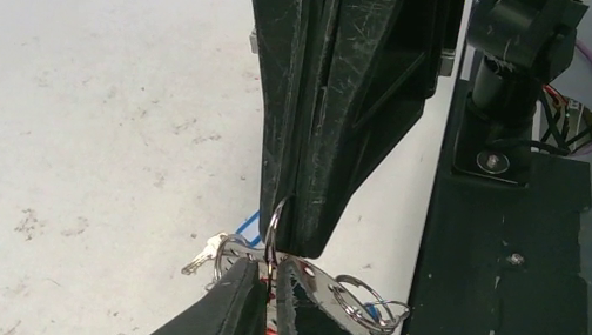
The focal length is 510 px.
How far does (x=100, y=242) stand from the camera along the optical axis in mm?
449

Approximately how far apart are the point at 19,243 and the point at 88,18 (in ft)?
1.172

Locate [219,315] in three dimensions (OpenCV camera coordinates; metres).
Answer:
(-0.015, 0.028, 0.095)

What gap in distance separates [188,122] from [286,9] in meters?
0.416

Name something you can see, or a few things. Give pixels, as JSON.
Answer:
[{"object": "keyring", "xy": [270, 232]}]

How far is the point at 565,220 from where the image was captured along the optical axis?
1.488 feet

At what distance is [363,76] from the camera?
14.3cm

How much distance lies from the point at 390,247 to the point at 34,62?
19.03 inches

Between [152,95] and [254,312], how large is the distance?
49.9 cm

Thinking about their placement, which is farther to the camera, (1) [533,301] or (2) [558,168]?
(2) [558,168]

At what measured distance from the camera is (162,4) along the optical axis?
701 mm

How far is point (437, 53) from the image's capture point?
178 mm

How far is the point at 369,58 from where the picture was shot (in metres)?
0.142

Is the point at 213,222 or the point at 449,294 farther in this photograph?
the point at 213,222

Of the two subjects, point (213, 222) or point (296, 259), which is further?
point (213, 222)

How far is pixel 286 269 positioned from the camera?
128 millimetres

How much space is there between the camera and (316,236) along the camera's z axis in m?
0.150

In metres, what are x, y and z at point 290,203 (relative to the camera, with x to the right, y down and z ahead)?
(-0.002, 0.011, 0.152)
